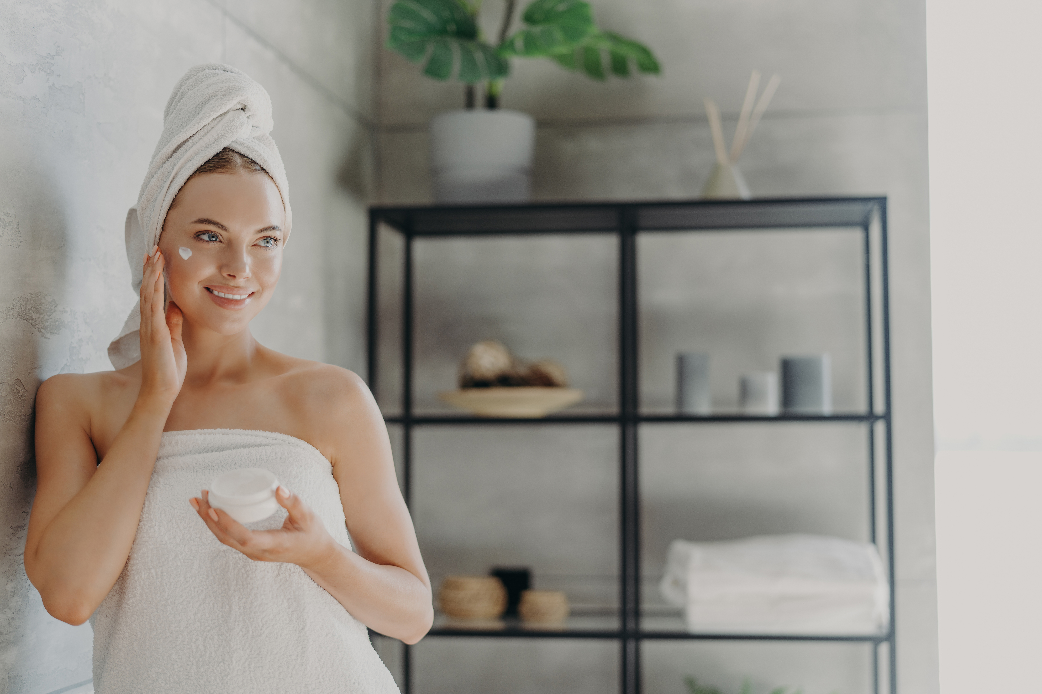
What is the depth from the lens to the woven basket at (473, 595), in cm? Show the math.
Opposite edges: (438, 597), (507, 597)
Real span parallel to the image plane ≈ 12.9 cm
Span in pixels = 507 − 438 = 69 px
Focal length ≈ 850 px
Depth = focal length × real span / span in pixels = 850 × 12.9 / 69 = 158.9 cm
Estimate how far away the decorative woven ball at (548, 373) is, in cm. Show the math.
Opposite edges: (523, 372), (566, 374)
Real span parallel to the image plane ≈ 8.2 cm
Span in pixels = √((566 − 523)² + (374 − 372)²) = 43 px
Depth = focal length × real span / span in pixels = 850 × 8.2 / 43 = 162.1 cm
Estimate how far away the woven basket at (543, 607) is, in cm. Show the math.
Opposite edges: (518, 608), (569, 608)
Real span parallel to the image plane ≈ 9.7 cm
Span in pixels = 569 − 518 = 51 px
Depth = focal length × real span / span in pixels = 850 × 9.7 / 51 = 161.7 cm
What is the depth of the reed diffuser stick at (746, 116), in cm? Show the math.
Opposite edges: (758, 71), (732, 163)
Real span parallel to the image plane ≈ 20.5 cm
Span in pixels = √((758 − 732)² + (163 − 71)²) = 96 px
Depth = focal length × real span / span in pixels = 850 × 20.5 / 96 = 181.5 cm
